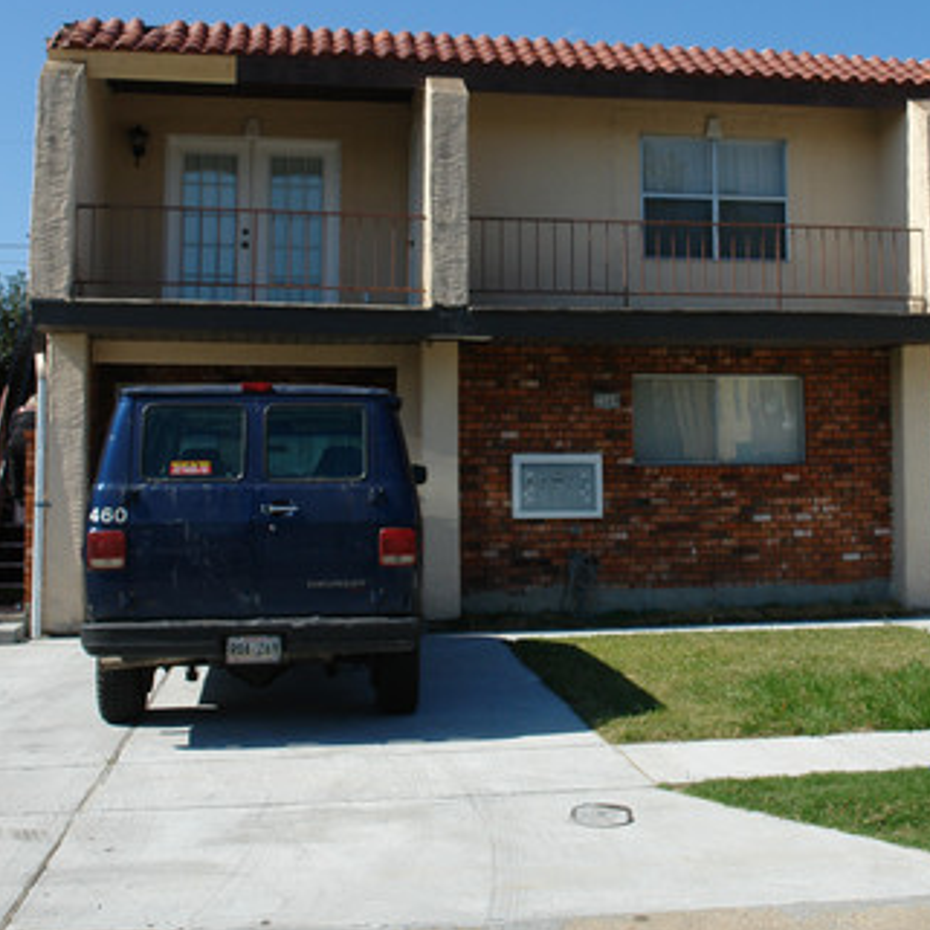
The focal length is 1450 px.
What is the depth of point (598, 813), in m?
6.816
